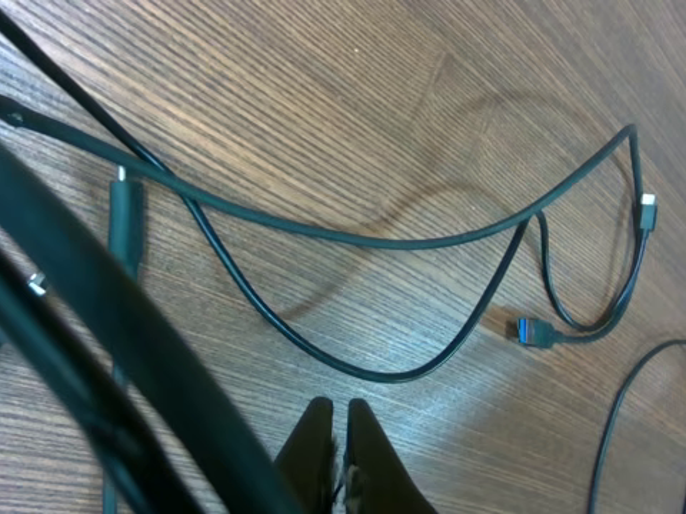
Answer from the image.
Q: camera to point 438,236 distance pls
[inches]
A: 8.2 in
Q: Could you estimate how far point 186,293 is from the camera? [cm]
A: 15.3 cm
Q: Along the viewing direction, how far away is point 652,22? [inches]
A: 11.3 in
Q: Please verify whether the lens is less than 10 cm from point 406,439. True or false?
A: False
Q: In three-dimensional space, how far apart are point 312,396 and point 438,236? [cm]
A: 8.8 cm
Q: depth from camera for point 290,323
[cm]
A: 17.3 cm
